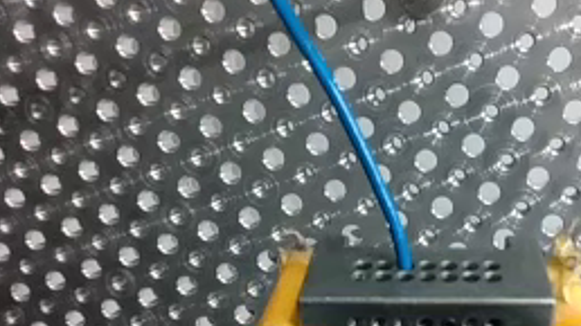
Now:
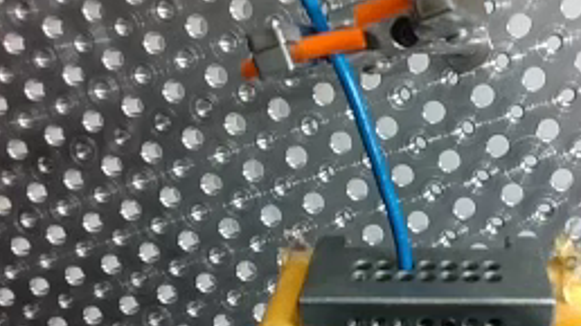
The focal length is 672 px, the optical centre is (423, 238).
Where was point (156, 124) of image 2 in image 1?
[111, 81]
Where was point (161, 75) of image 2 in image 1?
[114, 30]
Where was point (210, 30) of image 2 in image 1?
out of view
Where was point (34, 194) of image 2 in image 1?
out of view
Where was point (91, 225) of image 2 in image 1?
[49, 188]
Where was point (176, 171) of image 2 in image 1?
[133, 130]
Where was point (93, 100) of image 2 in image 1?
[46, 57]
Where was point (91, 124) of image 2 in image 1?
[45, 83]
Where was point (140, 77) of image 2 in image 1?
[93, 32]
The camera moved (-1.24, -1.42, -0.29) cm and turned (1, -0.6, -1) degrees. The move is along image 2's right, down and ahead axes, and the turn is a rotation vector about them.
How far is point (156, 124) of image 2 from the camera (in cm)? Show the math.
In image 1: (111, 81)
Lens distortion: small
Without the rotation = (111, 81) rotated by (-1, 0.6, 1) degrees = (123, 89)
Shift in y = 89 − 124 = -35 px
Pixels from centre = 89 − 238 = -149 px
Depth = (focal length × move down − pixels from centre × move ahead) / shift = (672 × (-1.42) − (-149) × (-0.29)) / (-35) = (-954.24 − 43.21) / (-35) = -997.45 / (-35) = 28.5 cm
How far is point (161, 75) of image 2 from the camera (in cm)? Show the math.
In image 1: (114, 30)
Lens distortion: small
Without the rotation = (114, 30) rotated by (-1, 0.6, 1) degrees = (128, 38)
Shift in y = 38 − 75 = -37 px
Pixels from centre = 38 − 238 = -200 px
Depth = (focal length × move down − pixels from centre × move ahead) / shift = (672 × (-1.42) − (-200) × (-0.29)) / (-37) = (-954.24 − 58) / (-37) = -1012.24 / (-37) = 27.4 cm
